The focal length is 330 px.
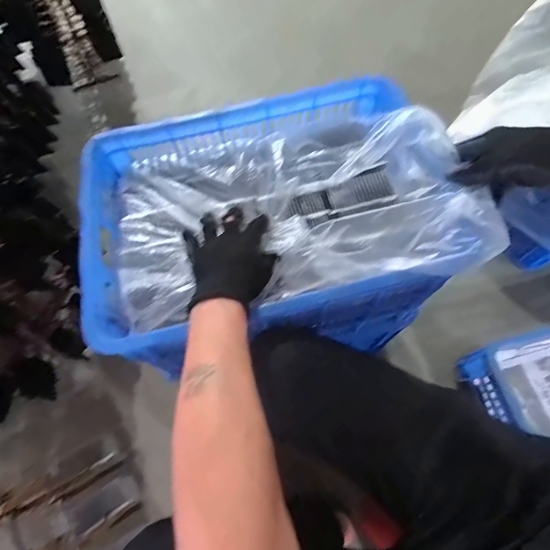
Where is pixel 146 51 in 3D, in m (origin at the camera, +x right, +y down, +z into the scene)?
(-0.606, -1.054, 1.578)

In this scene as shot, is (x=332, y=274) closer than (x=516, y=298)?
Yes

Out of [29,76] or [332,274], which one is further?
[29,76]

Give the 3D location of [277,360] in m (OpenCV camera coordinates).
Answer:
(0.004, 0.104, 0.408)

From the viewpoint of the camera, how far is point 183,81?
1.627 metres

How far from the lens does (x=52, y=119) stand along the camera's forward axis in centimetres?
119.5

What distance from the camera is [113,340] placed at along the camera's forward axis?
0.382m

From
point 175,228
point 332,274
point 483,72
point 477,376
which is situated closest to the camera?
point 332,274

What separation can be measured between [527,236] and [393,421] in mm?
690

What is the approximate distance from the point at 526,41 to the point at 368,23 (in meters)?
0.542

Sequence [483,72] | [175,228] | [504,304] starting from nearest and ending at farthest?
[175,228], [504,304], [483,72]

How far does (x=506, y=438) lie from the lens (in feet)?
1.181

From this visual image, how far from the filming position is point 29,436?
33.83 inches

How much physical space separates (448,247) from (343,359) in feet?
0.601

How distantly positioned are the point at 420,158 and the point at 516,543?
1.441 ft

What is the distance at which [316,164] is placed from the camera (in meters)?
0.508

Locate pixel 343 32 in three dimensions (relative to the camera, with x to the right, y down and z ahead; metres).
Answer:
(0.263, -0.929, 1.280)

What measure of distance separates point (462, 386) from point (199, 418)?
77.0cm

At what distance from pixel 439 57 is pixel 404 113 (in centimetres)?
90.3

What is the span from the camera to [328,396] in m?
0.403

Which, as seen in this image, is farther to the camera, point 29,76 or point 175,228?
point 29,76

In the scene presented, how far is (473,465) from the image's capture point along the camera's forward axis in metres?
0.349

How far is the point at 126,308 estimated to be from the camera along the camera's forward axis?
0.435 m
